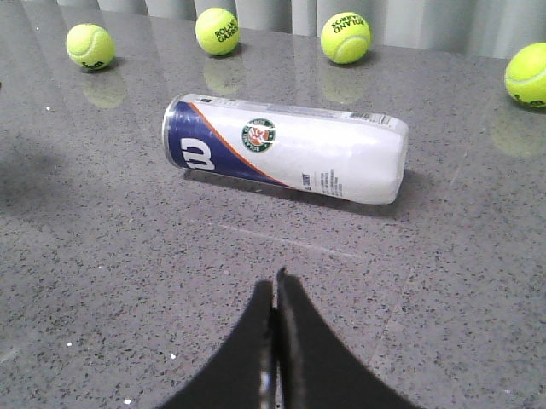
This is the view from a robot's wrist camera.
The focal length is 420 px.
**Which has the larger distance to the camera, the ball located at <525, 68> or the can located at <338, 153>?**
The ball

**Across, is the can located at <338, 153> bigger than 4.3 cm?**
Yes

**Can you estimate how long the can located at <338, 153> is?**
Roughly 21.2 cm

